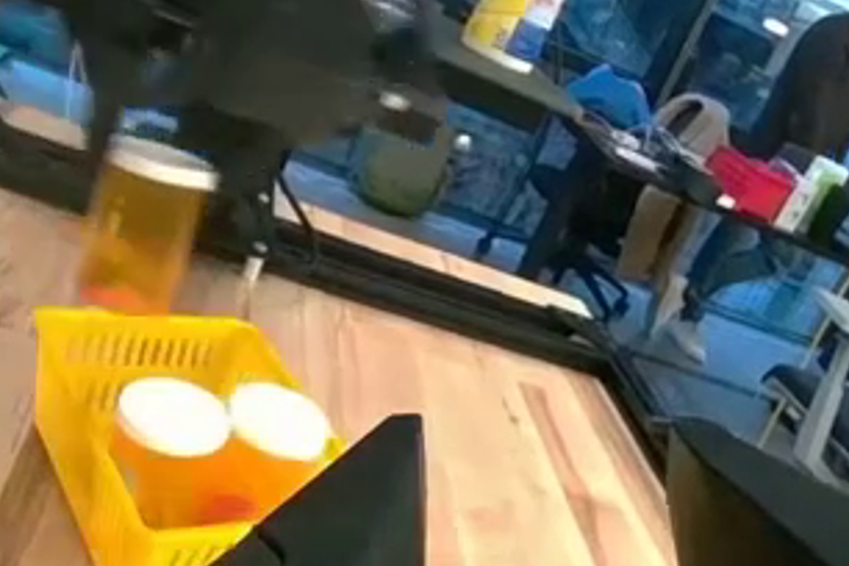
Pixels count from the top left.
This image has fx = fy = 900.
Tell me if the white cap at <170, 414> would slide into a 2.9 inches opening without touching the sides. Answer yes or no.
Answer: Yes
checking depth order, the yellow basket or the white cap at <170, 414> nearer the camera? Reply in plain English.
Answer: That would be the white cap.
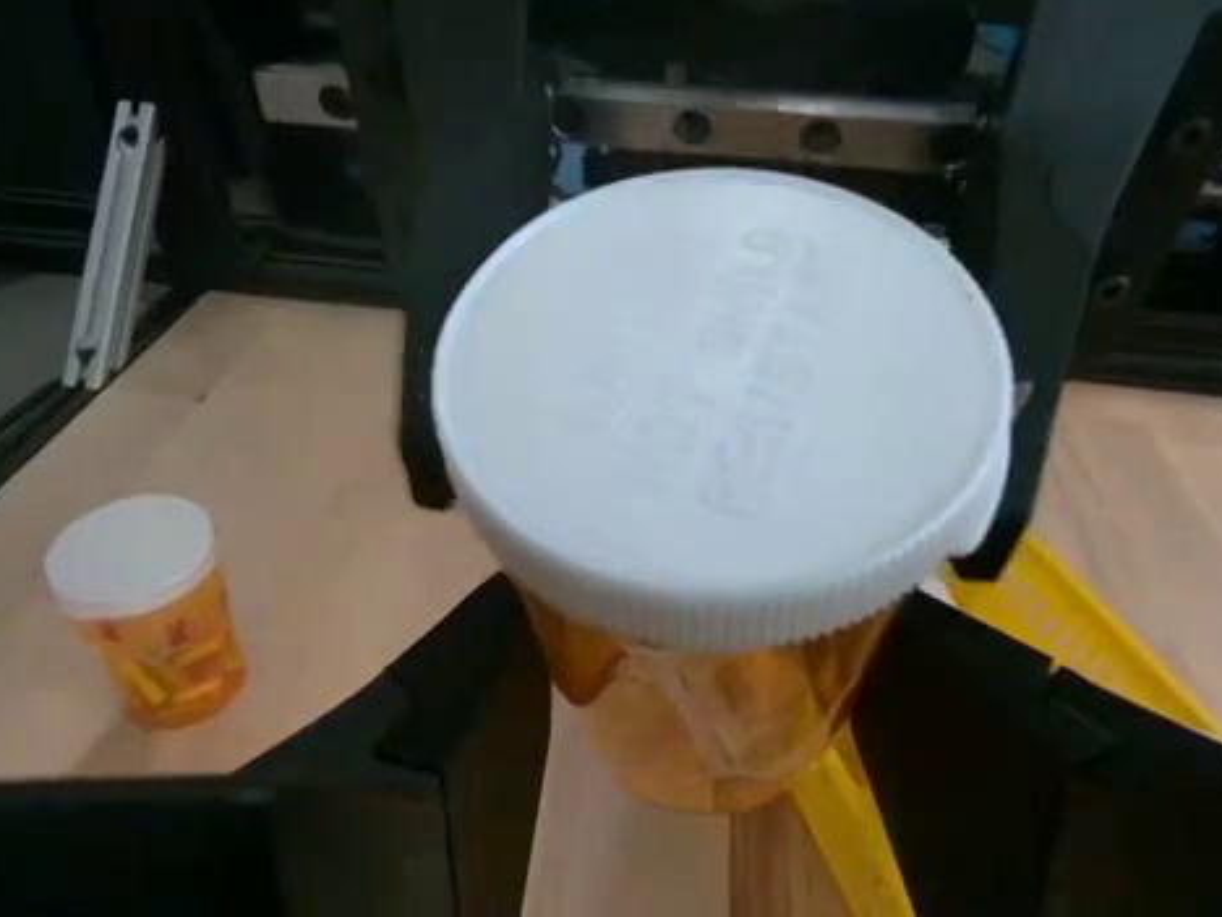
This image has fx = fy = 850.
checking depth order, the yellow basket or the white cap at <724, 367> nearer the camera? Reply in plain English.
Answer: That would be the white cap.
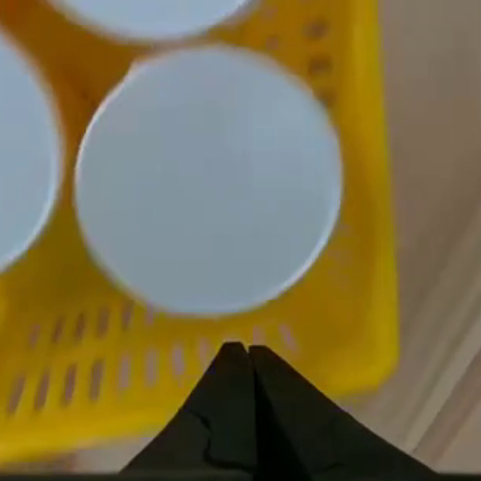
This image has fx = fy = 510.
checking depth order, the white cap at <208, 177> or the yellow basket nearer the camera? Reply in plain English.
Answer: That would be the white cap.
